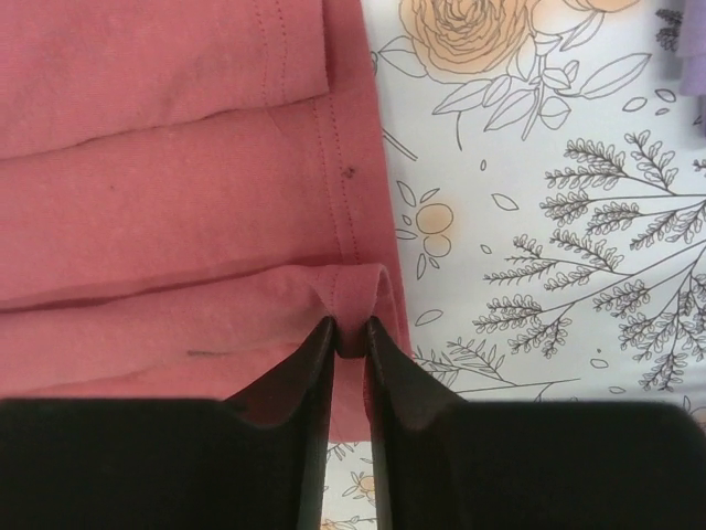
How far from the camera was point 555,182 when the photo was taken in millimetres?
142

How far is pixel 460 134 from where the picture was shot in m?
0.139

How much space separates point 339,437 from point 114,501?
16.4 cm

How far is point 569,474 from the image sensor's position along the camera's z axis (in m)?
0.031

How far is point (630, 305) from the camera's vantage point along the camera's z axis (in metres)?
0.156

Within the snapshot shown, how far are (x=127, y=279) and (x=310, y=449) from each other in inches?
5.00

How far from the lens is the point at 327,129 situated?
0.139 m

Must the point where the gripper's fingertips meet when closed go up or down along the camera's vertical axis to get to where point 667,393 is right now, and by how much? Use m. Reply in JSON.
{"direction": "down", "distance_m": 0.030}

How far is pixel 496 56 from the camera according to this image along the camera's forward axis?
0.426 feet

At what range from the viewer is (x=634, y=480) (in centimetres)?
3.0

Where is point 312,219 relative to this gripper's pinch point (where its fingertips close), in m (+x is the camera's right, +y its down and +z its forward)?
(-0.013, -0.037, 0.002)

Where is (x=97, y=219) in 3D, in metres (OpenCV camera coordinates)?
(-0.096, -0.019, 0.161)

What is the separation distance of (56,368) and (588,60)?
22.2 cm

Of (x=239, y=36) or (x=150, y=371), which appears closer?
(x=239, y=36)

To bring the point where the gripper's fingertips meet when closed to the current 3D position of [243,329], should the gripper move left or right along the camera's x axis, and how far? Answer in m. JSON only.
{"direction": "left", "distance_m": 0.038}

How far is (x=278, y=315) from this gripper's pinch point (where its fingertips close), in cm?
2.5

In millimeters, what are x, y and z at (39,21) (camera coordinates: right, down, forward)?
(-100, -79, 136)

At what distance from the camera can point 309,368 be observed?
9.7cm

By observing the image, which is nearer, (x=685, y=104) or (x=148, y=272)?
(x=685, y=104)

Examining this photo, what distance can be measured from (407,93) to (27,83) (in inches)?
5.02

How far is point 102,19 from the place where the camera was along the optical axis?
0.135m

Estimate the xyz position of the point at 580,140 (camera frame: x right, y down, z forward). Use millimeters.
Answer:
(72, -41, 136)

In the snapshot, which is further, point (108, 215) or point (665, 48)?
point (108, 215)

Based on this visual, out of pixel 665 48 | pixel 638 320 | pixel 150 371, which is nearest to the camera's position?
pixel 665 48

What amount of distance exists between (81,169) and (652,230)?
0.201 meters

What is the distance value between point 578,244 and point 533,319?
32 millimetres

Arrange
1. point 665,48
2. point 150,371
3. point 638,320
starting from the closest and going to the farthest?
point 665,48
point 638,320
point 150,371
